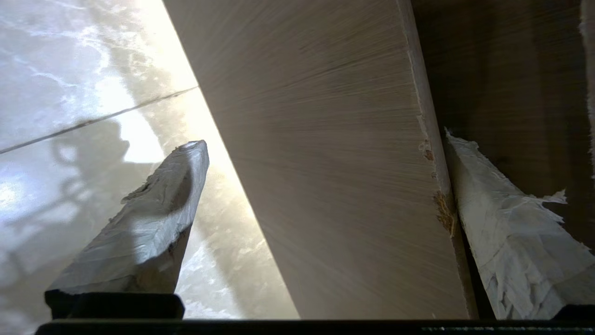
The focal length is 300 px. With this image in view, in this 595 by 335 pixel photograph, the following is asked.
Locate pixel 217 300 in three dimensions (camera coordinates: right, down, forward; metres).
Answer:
(-0.147, 0.240, 0.535)

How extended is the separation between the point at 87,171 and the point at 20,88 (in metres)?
0.128

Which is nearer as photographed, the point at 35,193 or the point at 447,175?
the point at 447,175

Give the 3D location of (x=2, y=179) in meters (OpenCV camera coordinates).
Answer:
(-0.390, 0.016, 0.386)

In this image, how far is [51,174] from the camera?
1.331ft

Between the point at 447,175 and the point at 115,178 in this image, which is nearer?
the point at 447,175

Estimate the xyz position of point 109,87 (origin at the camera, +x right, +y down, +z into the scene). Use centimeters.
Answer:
(-26.6, -11.2, 41.4)

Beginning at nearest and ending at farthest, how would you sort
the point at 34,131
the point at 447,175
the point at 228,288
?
the point at 447,175 < the point at 34,131 < the point at 228,288

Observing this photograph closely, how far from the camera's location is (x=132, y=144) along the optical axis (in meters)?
0.439

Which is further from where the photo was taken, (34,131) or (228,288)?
(228,288)

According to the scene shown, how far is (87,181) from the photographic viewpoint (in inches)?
16.67

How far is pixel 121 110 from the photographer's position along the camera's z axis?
0.425 metres

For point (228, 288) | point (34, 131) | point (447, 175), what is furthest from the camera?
point (228, 288)

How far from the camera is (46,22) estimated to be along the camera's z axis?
374 millimetres

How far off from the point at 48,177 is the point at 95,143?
76 millimetres

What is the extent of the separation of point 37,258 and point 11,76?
0.808 feet

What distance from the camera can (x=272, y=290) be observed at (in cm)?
58.5

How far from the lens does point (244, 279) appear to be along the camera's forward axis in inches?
21.63

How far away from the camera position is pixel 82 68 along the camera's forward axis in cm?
39.9

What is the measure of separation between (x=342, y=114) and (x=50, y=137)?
1.451 ft

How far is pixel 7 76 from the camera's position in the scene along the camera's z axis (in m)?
0.370

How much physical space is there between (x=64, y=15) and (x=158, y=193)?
0.436 metres

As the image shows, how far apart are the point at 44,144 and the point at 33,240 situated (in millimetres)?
135
